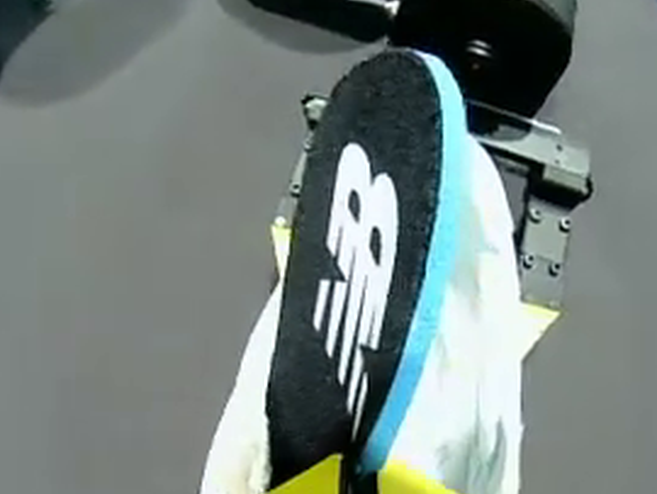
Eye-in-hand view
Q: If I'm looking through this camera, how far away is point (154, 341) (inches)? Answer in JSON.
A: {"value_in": 9.3}
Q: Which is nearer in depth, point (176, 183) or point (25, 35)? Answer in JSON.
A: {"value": "point (176, 183)"}
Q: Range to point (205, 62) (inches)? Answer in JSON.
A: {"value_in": 13.7}
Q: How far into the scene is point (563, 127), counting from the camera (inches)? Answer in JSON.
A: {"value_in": 12.4}
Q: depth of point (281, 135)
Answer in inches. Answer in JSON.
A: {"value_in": 12.1}
